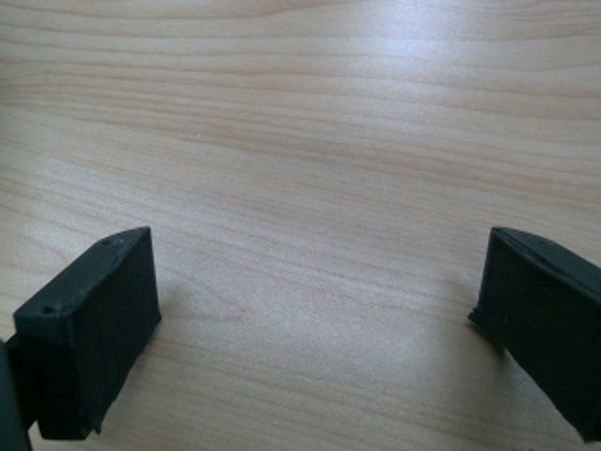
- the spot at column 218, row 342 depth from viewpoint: 3.9 in.
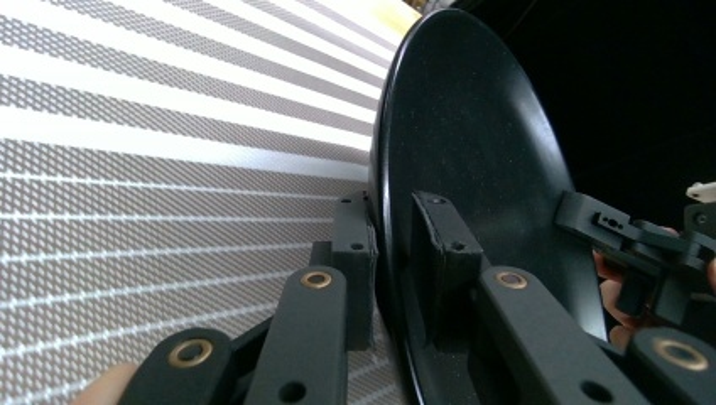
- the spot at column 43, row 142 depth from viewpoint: 4.6 in.
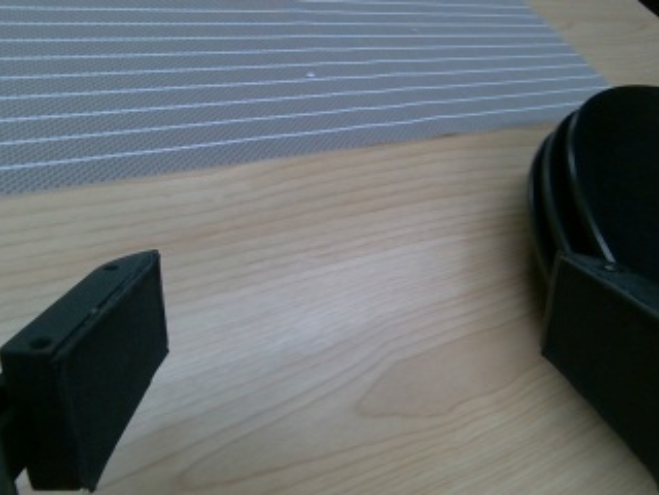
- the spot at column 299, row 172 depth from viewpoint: 7.9 in.
